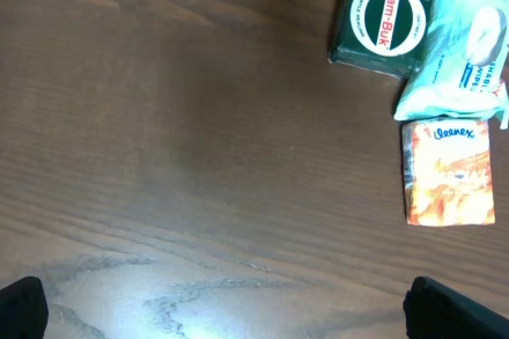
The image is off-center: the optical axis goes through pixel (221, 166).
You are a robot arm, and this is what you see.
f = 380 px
> quick one: x, y, z of the teal packet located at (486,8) from the camera in inches? axes x forward, y right, z up.
(10.2, 7.2, 4.3)
